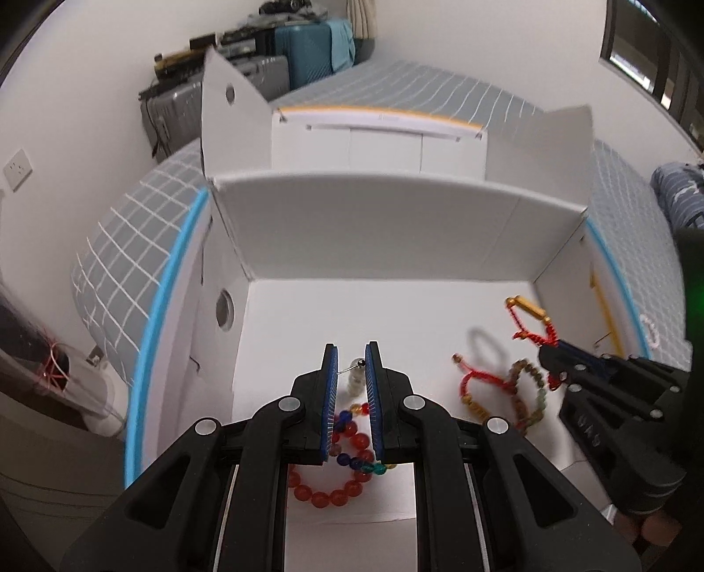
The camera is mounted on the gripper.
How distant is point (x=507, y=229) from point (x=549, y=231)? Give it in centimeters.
5.2 centimetres
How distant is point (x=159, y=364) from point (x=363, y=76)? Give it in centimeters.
102.5 centimetres
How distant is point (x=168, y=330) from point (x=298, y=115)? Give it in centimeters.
35.5 centimetres
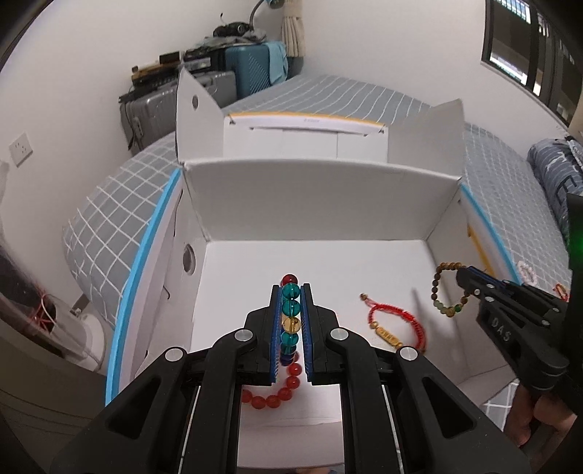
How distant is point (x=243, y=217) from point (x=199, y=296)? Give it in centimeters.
10.5 centimetres
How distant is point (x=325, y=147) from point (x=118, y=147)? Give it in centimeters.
80.8 centimetres
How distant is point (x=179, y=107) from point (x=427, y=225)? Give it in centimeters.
34.9 centimetres
